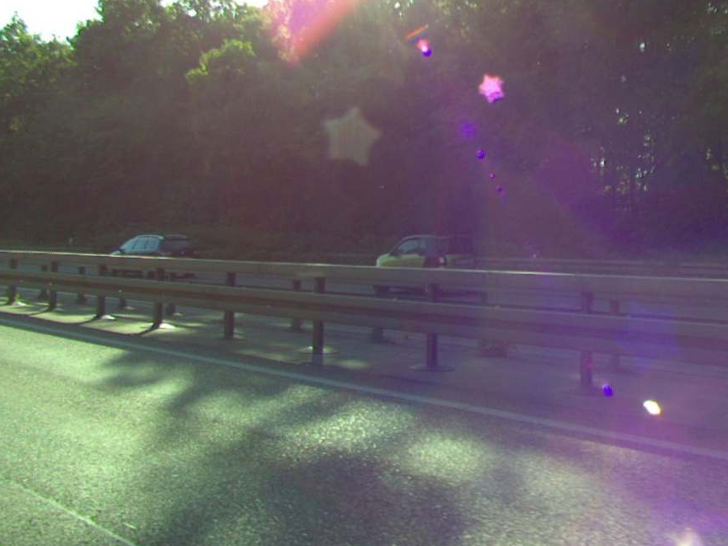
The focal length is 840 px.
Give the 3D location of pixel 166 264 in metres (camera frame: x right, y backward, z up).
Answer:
(-2.85, -13.21, 0.15)

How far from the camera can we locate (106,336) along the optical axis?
1272 cm

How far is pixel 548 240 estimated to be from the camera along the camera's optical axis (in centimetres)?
3075

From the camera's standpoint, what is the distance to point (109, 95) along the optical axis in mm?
61424

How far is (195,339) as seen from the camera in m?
12.6

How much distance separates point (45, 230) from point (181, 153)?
12637 millimetres

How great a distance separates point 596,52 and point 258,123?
58.4ft

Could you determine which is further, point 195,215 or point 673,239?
point 195,215

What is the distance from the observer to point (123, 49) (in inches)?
2542

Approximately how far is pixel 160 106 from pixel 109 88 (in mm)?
10256

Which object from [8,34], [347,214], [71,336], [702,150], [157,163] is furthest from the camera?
[8,34]

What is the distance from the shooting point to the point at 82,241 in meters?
55.4

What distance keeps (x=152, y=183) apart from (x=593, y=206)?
2951 centimetres

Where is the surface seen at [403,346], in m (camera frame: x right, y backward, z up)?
(0.61, -12.44, -1.04)

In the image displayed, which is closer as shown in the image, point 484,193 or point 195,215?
point 484,193

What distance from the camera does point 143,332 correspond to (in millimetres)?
13527

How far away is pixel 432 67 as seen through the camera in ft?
110

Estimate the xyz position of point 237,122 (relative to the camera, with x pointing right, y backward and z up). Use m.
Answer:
(-5.32, -37.37, 6.33)

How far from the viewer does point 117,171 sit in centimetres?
4967

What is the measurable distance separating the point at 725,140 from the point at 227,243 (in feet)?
71.5

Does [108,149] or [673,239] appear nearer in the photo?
[673,239]

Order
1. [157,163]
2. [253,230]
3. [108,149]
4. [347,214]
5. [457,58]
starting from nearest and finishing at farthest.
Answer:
[457,58], [347,214], [253,230], [157,163], [108,149]

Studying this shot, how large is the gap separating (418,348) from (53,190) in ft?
164
